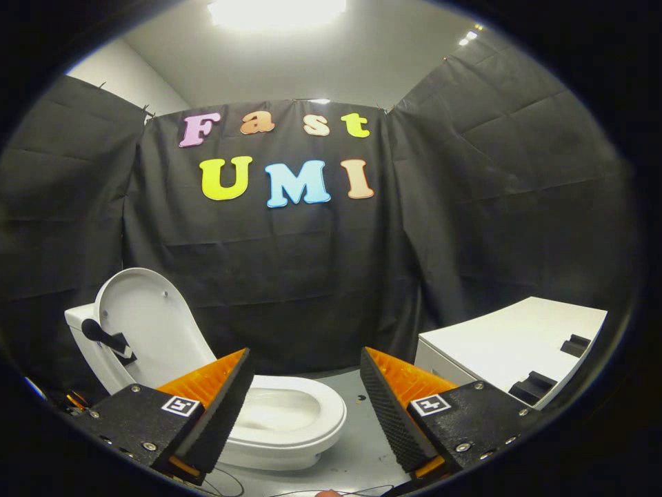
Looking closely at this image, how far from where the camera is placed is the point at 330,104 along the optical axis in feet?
4.644

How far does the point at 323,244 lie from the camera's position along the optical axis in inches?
47.14

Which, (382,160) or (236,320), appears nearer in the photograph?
(236,320)

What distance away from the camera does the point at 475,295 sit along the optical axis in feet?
2.711

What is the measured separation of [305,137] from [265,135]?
26.8cm

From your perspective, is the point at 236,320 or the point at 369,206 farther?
the point at 369,206

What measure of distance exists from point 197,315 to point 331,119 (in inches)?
66.44

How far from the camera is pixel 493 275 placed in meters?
0.752

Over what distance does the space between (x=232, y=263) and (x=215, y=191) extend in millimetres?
485

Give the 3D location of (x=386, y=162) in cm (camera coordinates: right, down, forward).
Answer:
(37.1, -64.4, 135.3)

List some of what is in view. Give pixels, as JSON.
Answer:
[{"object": "black lever", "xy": [106, 339]}, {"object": "lid", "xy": [151, 330]}, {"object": "seat", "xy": [306, 414]}, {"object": "open bowl", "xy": [278, 414]}, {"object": "tank", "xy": [80, 324]}, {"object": "bright ceiling light", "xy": [274, 10]}]

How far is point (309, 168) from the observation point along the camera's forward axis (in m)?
1.267

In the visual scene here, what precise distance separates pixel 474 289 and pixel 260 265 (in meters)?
1.034

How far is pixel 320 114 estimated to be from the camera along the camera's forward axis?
137.1 centimetres

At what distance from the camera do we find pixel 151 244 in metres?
0.944

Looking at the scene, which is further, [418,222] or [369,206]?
[369,206]

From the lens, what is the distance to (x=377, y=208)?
1303 millimetres

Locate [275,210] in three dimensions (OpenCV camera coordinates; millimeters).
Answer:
(-296, -235, 1177)
